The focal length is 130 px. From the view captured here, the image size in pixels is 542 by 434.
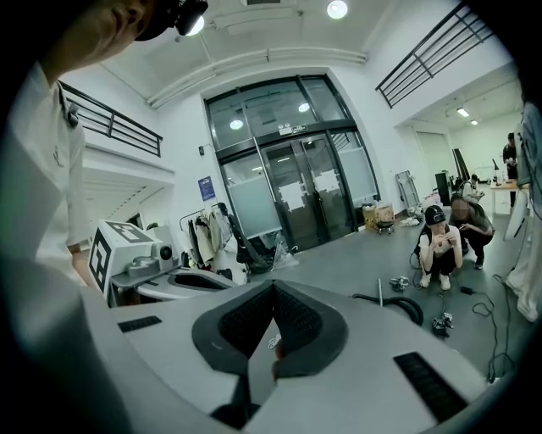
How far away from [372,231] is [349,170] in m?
1.495

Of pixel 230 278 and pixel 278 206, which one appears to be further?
pixel 278 206

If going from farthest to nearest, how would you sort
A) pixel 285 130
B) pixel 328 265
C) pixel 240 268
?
pixel 285 130, pixel 240 268, pixel 328 265

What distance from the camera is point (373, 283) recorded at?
1.129 m

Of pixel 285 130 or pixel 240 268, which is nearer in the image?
pixel 240 268

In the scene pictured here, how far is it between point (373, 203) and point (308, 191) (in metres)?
1.636

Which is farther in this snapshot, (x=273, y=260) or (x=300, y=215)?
(x=300, y=215)

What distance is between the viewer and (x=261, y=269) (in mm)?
2364

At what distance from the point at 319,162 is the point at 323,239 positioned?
5.719 ft

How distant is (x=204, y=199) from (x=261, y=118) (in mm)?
2319

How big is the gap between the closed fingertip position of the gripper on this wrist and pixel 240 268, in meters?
2.345

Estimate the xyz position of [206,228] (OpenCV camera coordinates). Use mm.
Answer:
(-1173, 212, 2126)

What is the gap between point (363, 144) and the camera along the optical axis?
257.5 centimetres

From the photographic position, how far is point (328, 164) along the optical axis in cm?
263.3

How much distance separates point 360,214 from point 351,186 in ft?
2.418

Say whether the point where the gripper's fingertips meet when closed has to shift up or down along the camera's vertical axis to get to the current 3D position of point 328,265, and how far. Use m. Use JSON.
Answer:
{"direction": "down", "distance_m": 0.733}

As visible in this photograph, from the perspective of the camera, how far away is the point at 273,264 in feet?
7.873

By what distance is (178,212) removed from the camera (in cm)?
240.2

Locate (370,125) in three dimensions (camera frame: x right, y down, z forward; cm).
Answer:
(240.7, -222.3, 228.4)

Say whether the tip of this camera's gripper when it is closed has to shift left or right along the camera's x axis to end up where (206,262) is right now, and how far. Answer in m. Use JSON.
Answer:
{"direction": "left", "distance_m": 1.101}

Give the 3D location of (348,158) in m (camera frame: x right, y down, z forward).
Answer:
(1.825, -1.400, 2.650)

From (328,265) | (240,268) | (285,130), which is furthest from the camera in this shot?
(285,130)

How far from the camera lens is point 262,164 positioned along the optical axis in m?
2.607

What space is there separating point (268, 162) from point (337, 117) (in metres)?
2.256

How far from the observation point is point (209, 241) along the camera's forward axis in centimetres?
206.1

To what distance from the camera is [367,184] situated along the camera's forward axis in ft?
8.864

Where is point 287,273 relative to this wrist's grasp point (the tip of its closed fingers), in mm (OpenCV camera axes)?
(269, 921, 1975)
